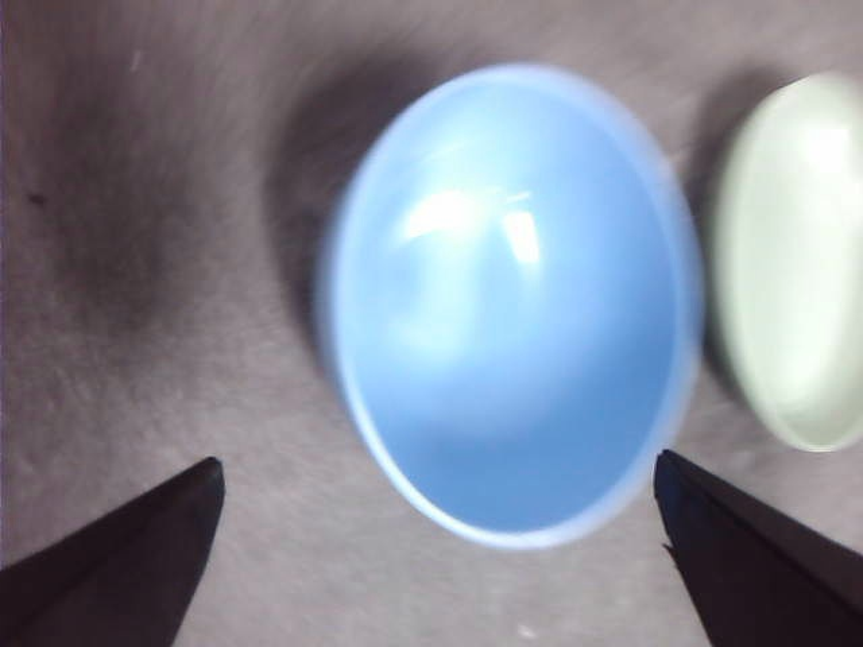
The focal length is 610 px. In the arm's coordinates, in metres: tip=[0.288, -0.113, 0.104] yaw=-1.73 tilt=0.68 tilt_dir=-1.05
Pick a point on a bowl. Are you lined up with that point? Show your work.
Bowl: pixel (513, 303)
Going straight down, the gripper lands at: (367, 447)
Error right in the picture ≈ 0.079 m
Error up in the picture ≈ 0.042 m
Picture right, in the arm's axes = (cos(yaw), sin(yaw)) = (cos(-1.73), sin(-1.73)) = (-0.159, -0.987)
Picture up, in the arm's axes = (-sin(yaw), cos(yaw)) = (0.987, -0.159)
Move = error right · picture right + error up · picture up = 0.079 · (-0.159, -0.987) + 0.042 · (0.987, -0.159) = (0.029, -0.085) m
New position = tip + move = (0.288, -0.113) + (0.029, -0.085) = (0.317, -0.198) m
Distance to move = √(0.029² + (-0.085)²) = 0.090 m
Lined up (within 0.02 m)? 0.090 ≥ 0.02, so no
